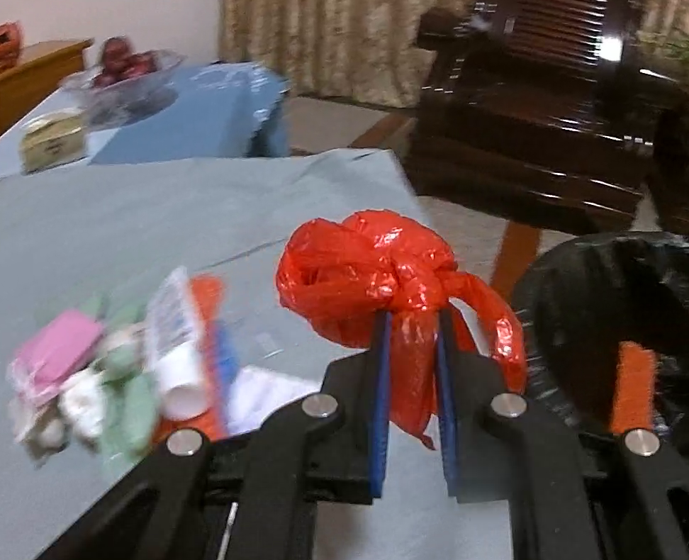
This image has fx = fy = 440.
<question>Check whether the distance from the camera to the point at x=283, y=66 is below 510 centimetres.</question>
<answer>yes</answer>
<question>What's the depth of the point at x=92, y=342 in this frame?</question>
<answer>I'd say 28.5 centimetres.</answer>
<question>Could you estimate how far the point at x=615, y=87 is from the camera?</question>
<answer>About 122.8 centimetres.</answer>
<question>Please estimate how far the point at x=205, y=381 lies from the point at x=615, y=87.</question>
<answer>approx 161.6 centimetres</answer>
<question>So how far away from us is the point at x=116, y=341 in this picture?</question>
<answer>It's about 26.9 centimetres away.</answer>
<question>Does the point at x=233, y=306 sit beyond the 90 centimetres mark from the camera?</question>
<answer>no</answer>
